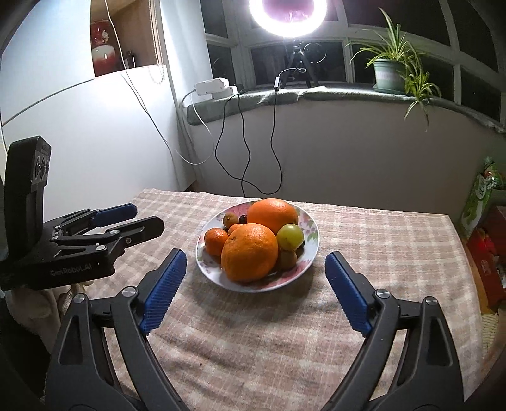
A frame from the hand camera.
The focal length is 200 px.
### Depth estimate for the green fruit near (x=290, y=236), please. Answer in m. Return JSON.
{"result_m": 0.225}

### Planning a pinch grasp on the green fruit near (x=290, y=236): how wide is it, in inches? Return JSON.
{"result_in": 1.3}

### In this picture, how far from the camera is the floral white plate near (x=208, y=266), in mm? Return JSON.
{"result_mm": 247}

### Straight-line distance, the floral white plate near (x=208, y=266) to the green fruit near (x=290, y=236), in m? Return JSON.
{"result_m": 0.117}

